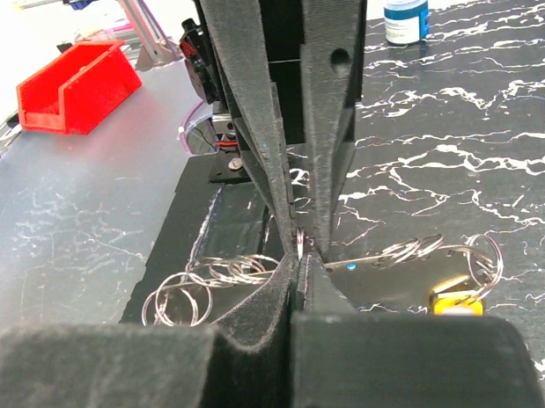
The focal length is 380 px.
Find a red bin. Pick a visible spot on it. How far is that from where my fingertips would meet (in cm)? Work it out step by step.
Where the fingertips would meet: pixel (300, 260), depth ≈ 14.9 cm
Red bin: pixel (75, 91), depth ≈ 56.9 cm
Forward = object depth - fingertip depth = 56.9 - 14.9 = 42.0 cm
Right of the fingertips ≈ -36.2 cm
Down from the fingertips ≈ -20.3 cm
Straight-line distance = √(forward² + right² + down²) = √(42.0² + (-36.2)² + (-20.3)²) = 59.0 cm
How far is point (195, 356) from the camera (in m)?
0.03
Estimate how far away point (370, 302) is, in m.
0.31
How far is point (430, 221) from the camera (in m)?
0.35
